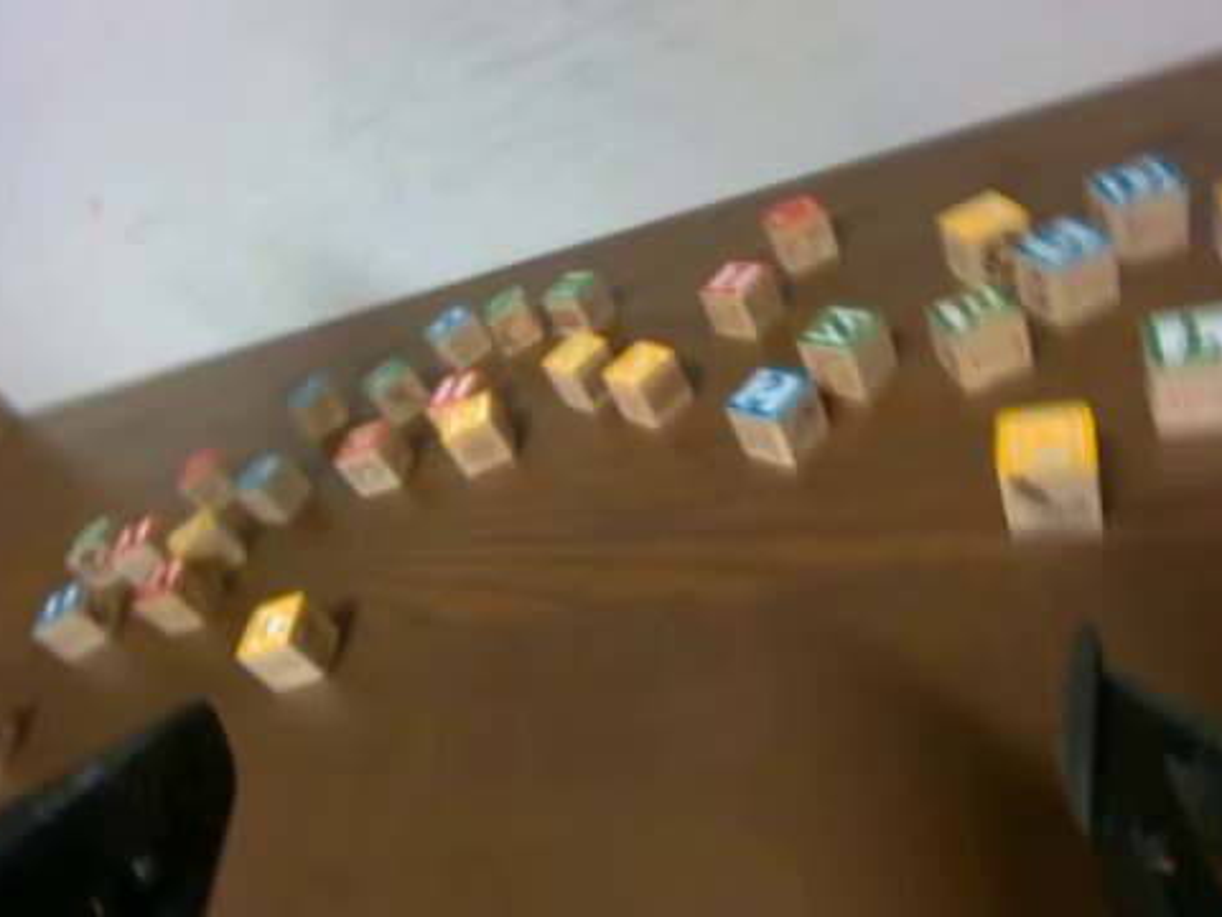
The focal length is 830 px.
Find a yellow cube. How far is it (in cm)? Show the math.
Location: (647, 383)
Edge pixels: (626, 353), (673, 416)
Apparent size = √((673 - 626)² + (416 - 353)²) = 79 px
Physical size ≈ 4.1 cm
Depth = focal length × physical size / apparent size = 830 × 4.1 / 79 = 43.1 cm
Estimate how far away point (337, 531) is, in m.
0.487
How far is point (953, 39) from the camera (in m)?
0.494
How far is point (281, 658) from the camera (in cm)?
38.2
